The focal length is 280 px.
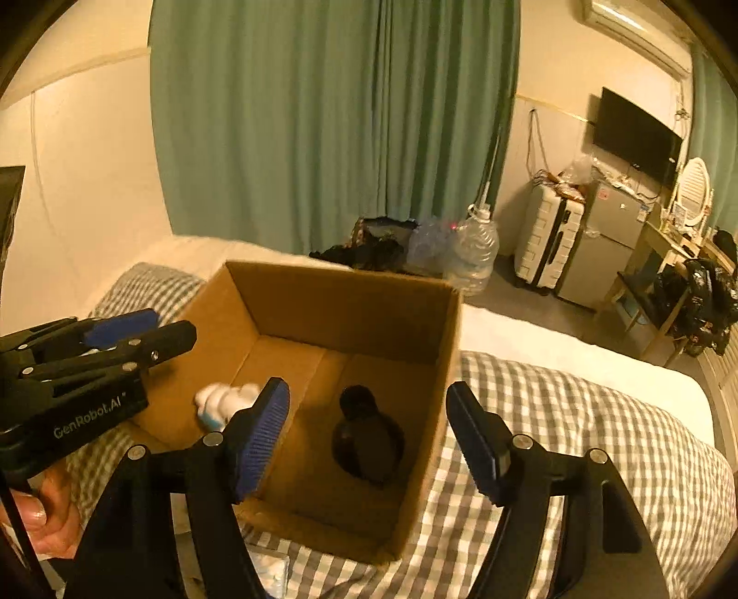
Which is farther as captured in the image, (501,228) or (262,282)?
(501,228)

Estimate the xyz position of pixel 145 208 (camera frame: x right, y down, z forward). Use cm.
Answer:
(-58.2, -26.4, 53.7)

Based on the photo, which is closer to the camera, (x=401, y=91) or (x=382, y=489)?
(x=382, y=489)

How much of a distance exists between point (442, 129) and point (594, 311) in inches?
63.71

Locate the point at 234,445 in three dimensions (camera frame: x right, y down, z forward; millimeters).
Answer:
(-41, 41, 72)

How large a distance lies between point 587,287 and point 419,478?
1.869m

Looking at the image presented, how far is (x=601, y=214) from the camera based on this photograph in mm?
1133

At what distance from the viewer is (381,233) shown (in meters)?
1.922

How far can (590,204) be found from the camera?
116.2cm

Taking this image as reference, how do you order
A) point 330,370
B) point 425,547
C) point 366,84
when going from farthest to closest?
point 366,84 → point 330,370 → point 425,547

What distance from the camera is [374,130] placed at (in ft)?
5.650

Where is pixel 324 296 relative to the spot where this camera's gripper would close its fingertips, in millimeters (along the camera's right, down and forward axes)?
(-40, -49, 121)

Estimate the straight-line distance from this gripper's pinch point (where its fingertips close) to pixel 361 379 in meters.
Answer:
0.152

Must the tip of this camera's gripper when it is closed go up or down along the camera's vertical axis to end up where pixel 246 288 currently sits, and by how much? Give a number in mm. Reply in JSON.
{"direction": "up", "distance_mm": 58}

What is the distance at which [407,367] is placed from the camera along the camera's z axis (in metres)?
0.283

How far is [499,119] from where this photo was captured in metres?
1.457

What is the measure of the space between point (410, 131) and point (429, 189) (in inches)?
18.32

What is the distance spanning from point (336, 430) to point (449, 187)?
2010 mm

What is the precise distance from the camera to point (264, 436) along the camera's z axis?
0.284 ft

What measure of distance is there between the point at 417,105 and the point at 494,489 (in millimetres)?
2143

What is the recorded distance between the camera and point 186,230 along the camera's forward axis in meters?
0.724

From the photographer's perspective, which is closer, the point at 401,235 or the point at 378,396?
the point at 378,396

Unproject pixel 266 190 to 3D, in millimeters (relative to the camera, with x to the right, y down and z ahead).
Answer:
(-422, -493, 1046)

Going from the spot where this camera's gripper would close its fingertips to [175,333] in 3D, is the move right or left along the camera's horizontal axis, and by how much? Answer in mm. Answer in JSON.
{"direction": "left", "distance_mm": 111}

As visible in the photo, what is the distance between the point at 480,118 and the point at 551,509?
6.813 ft

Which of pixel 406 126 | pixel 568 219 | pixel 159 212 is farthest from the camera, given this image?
pixel 406 126

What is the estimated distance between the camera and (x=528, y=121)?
1324 mm
